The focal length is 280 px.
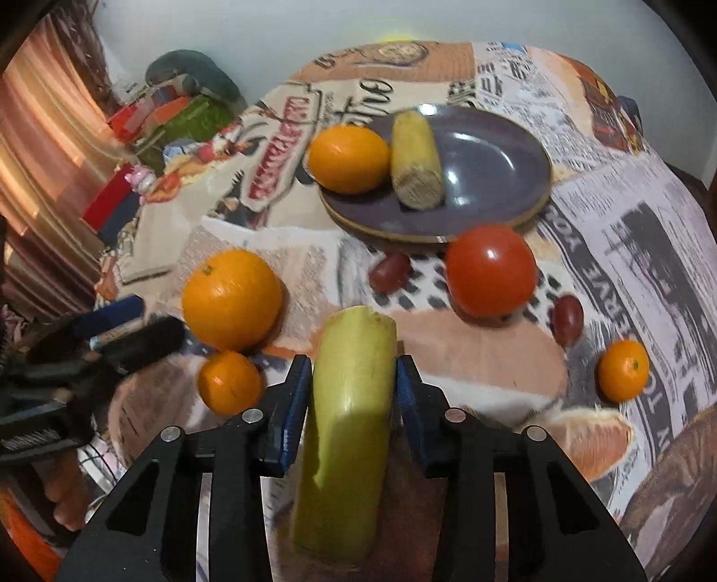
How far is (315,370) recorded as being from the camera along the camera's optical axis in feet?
0.359

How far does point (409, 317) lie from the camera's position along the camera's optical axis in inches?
5.86

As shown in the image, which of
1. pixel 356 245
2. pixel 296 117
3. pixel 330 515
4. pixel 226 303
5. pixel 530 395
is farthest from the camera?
pixel 296 117

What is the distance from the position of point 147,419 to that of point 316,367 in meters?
0.154

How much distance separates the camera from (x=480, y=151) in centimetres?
19.5

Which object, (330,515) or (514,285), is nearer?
(330,515)

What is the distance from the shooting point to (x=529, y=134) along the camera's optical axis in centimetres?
17.2

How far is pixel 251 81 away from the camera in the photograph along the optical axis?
1.079 metres

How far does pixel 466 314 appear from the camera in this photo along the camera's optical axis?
14.1cm

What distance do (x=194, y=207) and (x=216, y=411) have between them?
0.817ft

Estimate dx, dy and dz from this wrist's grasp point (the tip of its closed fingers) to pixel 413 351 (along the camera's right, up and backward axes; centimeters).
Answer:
(3.1, 0.9, -0.8)

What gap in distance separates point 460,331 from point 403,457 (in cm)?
7.0

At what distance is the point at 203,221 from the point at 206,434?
24.0 centimetres

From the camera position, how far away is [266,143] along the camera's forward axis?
0.977 feet

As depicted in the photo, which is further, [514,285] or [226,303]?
[226,303]

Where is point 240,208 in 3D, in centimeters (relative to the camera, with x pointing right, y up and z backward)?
(-10.8, 8.6, -24.8)

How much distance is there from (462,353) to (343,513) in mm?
93

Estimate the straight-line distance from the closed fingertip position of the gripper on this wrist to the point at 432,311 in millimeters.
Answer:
55

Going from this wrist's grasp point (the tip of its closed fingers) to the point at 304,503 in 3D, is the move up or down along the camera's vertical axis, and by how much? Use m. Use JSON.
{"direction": "down", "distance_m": 0.039}

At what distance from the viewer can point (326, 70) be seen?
374 mm

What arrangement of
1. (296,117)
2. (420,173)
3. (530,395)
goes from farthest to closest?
1. (296,117)
2. (420,173)
3. (530,395)

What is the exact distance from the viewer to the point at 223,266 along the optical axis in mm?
151

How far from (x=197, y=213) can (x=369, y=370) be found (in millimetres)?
280

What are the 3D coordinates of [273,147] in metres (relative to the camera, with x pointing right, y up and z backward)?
(-0.095, 0.185, -0.298)

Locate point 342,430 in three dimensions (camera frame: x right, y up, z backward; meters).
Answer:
(-0.003, -0.046, -0.089)

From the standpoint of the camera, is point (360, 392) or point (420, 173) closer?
point (360, 392)

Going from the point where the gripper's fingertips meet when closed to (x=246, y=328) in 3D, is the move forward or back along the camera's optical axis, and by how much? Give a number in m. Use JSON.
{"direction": "forward", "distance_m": 0.019}
